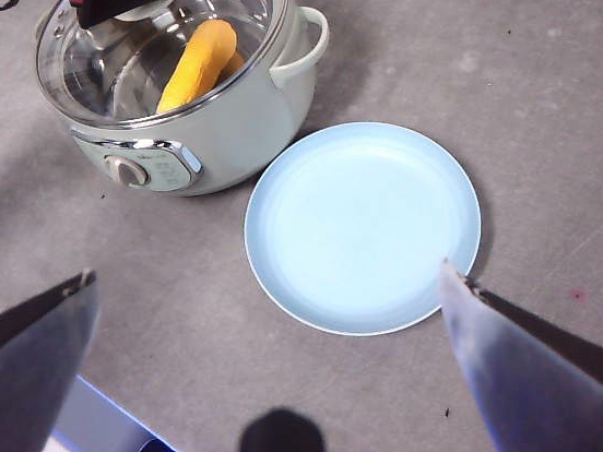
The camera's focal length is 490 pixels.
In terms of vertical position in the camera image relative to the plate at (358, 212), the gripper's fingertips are further down.
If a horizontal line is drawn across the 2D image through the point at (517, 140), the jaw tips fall below it.
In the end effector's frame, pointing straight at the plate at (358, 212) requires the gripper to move down.
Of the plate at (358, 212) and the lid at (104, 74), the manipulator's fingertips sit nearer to the plate.
